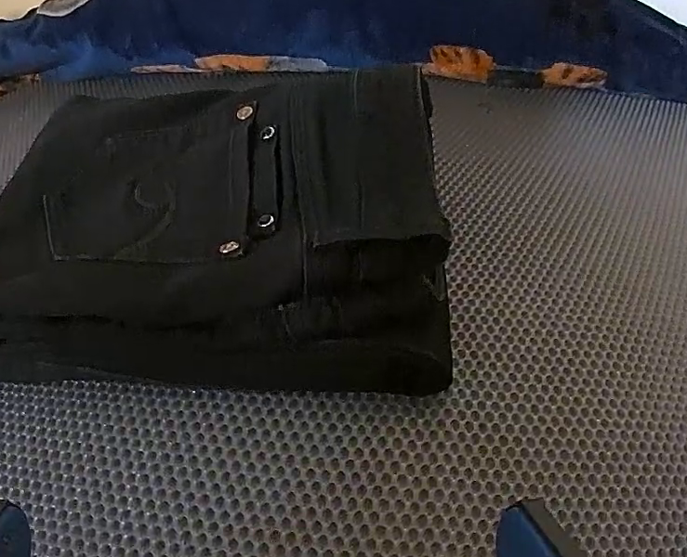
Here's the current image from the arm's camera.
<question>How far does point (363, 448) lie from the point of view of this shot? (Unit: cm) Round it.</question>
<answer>22 cm.</answer>
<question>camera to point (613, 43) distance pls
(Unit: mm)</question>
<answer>429 mm.</answer>
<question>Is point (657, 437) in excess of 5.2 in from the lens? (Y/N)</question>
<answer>Y.</answer>
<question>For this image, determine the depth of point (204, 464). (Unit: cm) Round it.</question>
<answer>22 cm.</answer>
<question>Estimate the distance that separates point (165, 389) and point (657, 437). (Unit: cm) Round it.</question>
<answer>22 cm.</answer>
